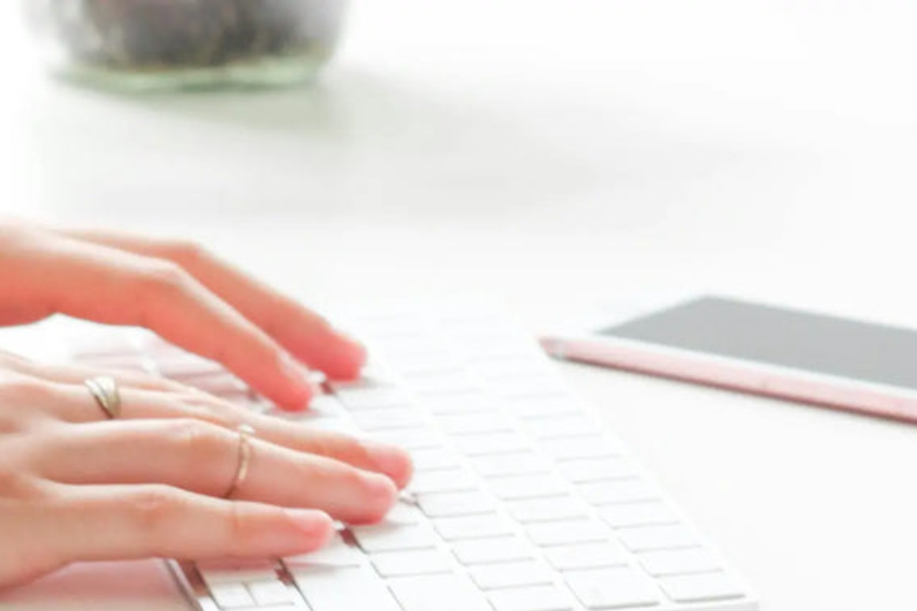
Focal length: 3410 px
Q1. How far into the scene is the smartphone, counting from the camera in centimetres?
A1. 95.3 cm

